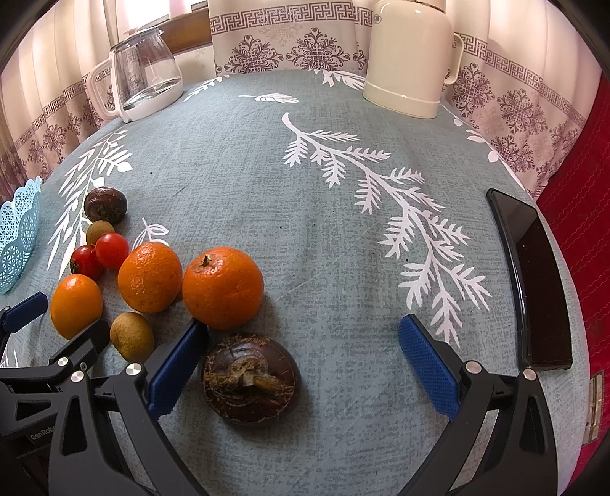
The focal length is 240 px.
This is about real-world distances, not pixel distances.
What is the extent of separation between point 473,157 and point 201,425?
337 millimetres

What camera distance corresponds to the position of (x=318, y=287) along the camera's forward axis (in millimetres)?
123

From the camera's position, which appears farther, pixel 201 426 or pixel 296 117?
pixel 296 117

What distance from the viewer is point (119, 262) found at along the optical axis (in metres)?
0.124

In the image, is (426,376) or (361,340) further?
(361,340)

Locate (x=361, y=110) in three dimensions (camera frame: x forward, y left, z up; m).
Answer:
(0.260, -0.077, 0.184)

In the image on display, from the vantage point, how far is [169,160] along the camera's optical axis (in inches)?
8.06

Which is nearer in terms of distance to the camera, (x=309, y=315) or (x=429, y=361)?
(x=429, y=361)

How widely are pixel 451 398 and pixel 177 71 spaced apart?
0.607 m

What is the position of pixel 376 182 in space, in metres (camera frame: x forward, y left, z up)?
(0.172, -0.057, 0.054)

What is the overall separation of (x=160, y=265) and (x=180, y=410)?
0.073m

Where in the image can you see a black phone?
[534,282]

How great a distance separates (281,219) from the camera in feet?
0.497

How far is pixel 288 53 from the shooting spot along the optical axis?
1.342 feet

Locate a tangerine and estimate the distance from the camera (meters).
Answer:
[223, 287], 0.093 meters

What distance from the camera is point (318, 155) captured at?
0.192 metres

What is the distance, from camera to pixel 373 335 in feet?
0.350

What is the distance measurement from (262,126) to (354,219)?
0.161 meters

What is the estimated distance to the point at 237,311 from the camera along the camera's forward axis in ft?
0.316
